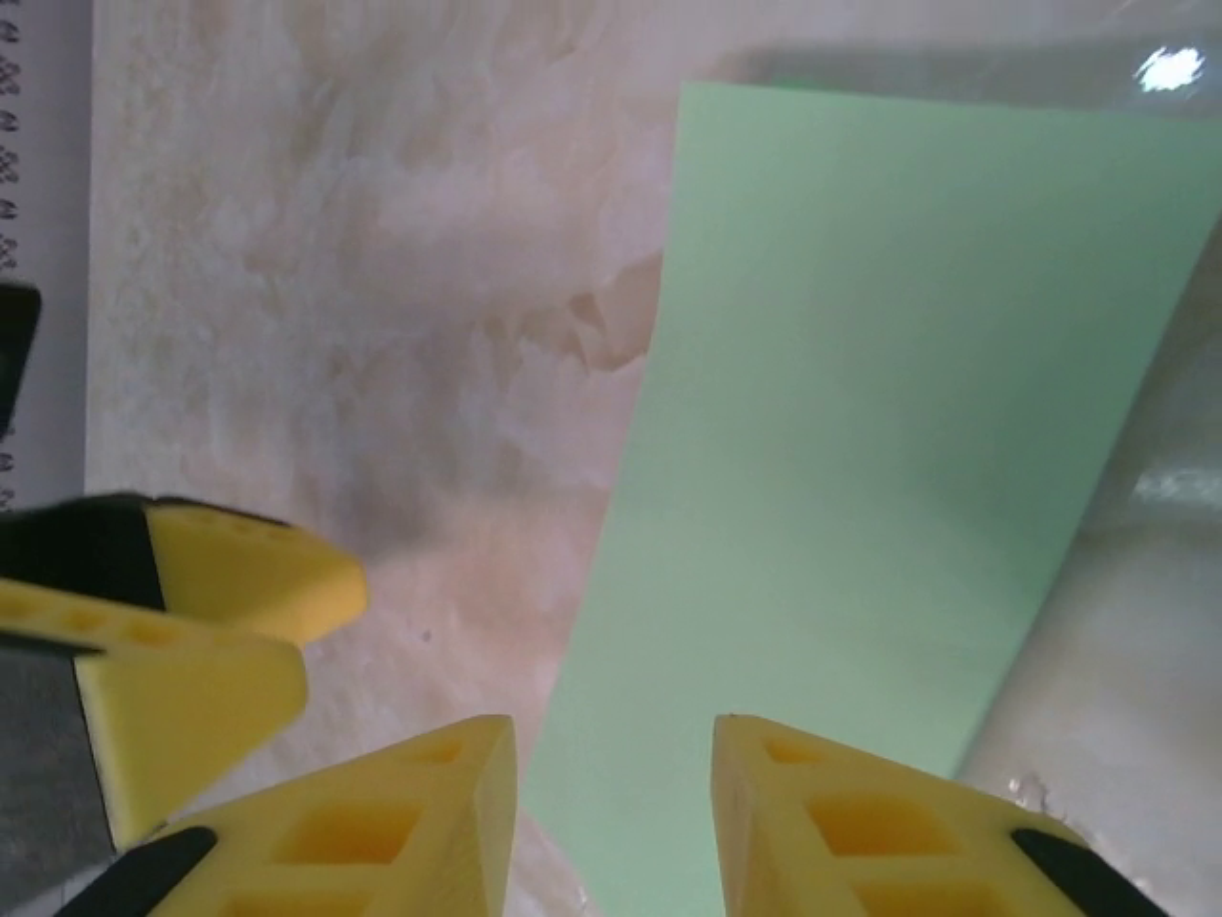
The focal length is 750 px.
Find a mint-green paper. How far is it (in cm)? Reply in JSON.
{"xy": [919, 295], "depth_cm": 13.7}
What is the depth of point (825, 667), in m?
0.150
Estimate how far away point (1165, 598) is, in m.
0.112
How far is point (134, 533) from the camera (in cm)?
19.6
